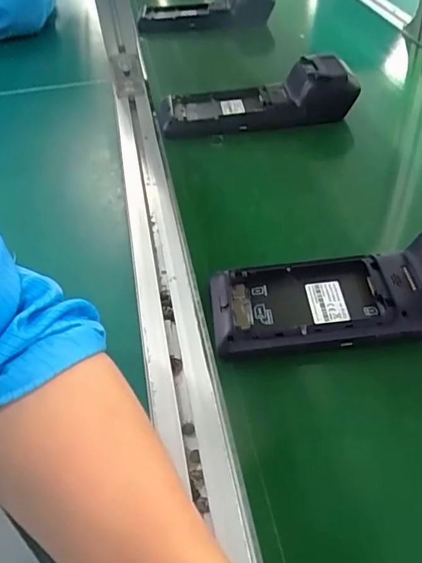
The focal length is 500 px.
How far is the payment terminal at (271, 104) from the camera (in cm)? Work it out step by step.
Edges: (158, 109), (360, 84)
Physical size: about 23.1 cm
Apparent size = sqrt((360 - 158)^2 + (109 - 84)^2) = 204 px
Depth = focal length * physical size / apparent size = 500 * 23.1 / 204 = 56.6 cm
